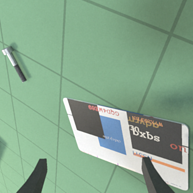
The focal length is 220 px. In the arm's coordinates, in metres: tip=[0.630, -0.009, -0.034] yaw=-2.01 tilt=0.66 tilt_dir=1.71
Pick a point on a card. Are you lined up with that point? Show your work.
Card: pixel (131, 139)
Going straight down, the gripper lands at: (122, 123)
Gap right in the picture ~ 0.007 m
Gap up in the picture ~ -0.011 m
Picture right, in the arm's axes = (cos(yaw), sin(yaw)) = (cos(-2.01), sin(-2.01)) = (-0.425, -0.905)
Picture up, in the arm's axes = (-sin(yaw), cos(yaw)) = (0.905, -0.425)
Move = gap right * picture right + gap up * picture up = 0.007 * (-0.425, -0.905) + (-0.011) * (0.905, -0.425) = (-0.013, -0.002) m
New position = tip + move = (0.630, -0.009) + (-0.013, -0.002) = (0.617, -0.011) m
Distance to move = sqrt((-0.013)**2 + (-0.002)**2) = 0.013 m
Lined up (within 0.02 m)? 0.013 < 0.02, so yes
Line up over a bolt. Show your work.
Bolt: pixel (14, 62)
Going straight down, the gripper lands at: (122, 123)
Gap right in the picture ~ -0.088 m
Gap up in the picture ~ 0.018 m
Picture right, in the arm's axes = (cos(yaw), sin(yaw)) = (cos(-2.01), sin(-2.01)) = (-0.425, -0.905)
Picture up, in the arm's axes = (-sin(yaw), cos(yaw)) = (0.905, -0.425)
Move = gap right * picture right + gap up * picture up = -0.088 * (-0.425, -0.905) + 0.018 * (0.905, -0.425) = (0.054, 0.072) m
New position = tip + move = (0.630, -0.009) + (0.054, 0.072) = (0.684, 0.063) m
Distance to move = sqrt(0.054**2 + 0.072**2) = 0.090 m
Lined up before moving (within 0.02 m)? 0.090 >= 0.02, so no
